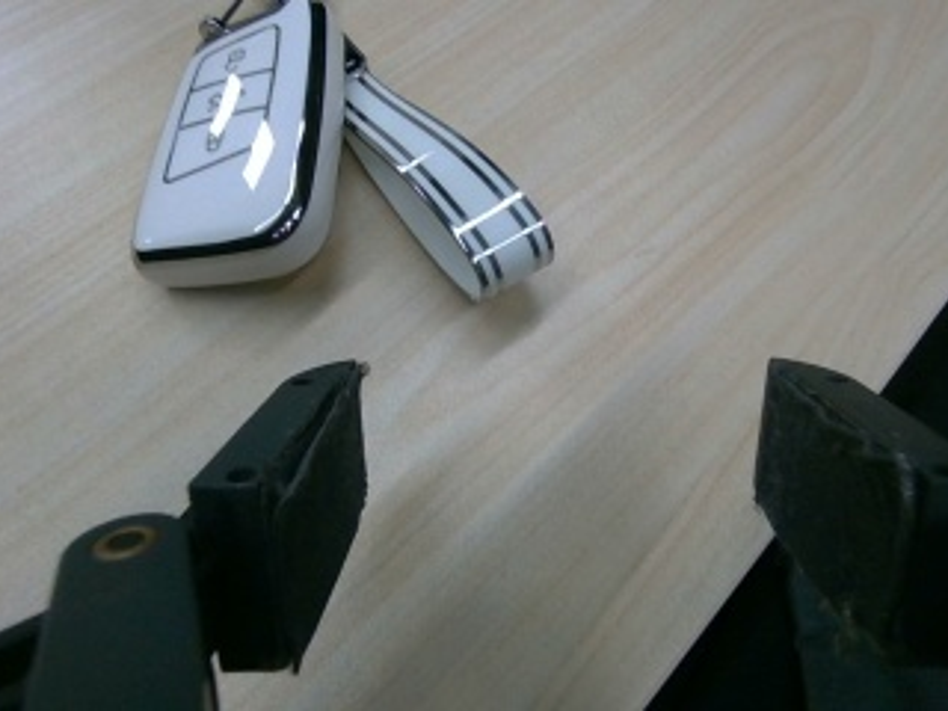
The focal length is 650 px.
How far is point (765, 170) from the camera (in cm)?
15.9
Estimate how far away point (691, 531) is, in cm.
12.2
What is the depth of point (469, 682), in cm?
10.9
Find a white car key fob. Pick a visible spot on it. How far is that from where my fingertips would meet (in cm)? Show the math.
Where the fingertips would meet: pixel (567, 398), depth ≈ 11.4 cm
White car key fob: pixel (235, 211), depth ≈ 12.1 cm
Ahead = object depth − fingertip depth = 12.1 − 11.4 = 0.7 cm
Right of the fingertips ≈ -6.2 cm
Down from the fingertips ≈ -3.5 cm
Straight-line distance = √(ahead² + right² + down²) = √(0.7² + (-6.2)² + (-3.5)²) = 7.2 cm
